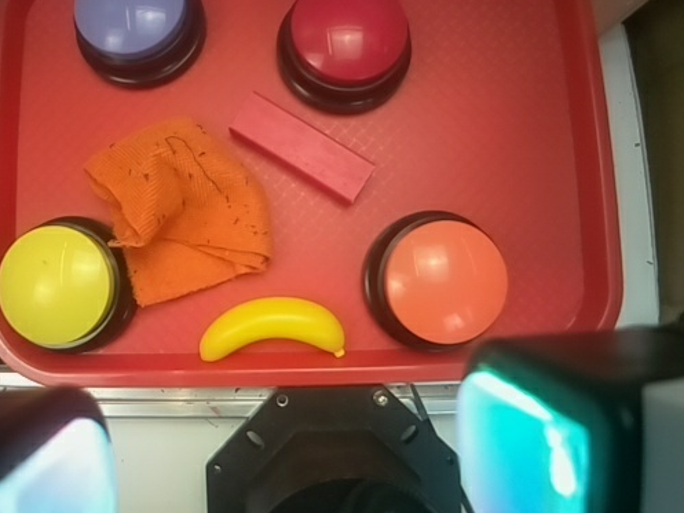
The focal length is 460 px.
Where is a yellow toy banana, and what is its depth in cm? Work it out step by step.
Position in the image: (271, 326)
Opposite edges: (207, 330), (342, 326)
Size in pixels = sqrt((342 - 207)^2 + (330 - 326)^2) = 135 px
Actual size: about 8.5 cm
Distance from the camera = focal length * actual size / size in pixels = 460 * 8.5 / 135 = 29.0 cm
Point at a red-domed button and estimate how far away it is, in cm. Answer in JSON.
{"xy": [350, 36], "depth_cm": 27.4}
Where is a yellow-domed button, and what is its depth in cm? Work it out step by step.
Position in the image: (59, 284)
Opposite edges: (56, 224), (56, 348)
Size in pixels = 348 - 224 = 124 px
Actual size: about 7.4 cm
Distance from the camera = focal length * actual size / size in pixels = 460 * 7.4 / 124 = 27.5 cm
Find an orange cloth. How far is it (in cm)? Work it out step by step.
Position in the image: (180, 205)
Opposite edges: (153, 125), (215, 285)
Size in pixels = sqrt((215 - 153)^2 + (285 - 125)^2) = 172 px
Actual size: about 10.6 cm
Distance from the camera = focal length * actual size / size in pixels = 460 * 10.6 / 172 = 28.3 cm
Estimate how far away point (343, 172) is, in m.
0.292
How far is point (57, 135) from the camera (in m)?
0.303
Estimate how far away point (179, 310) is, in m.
0.295
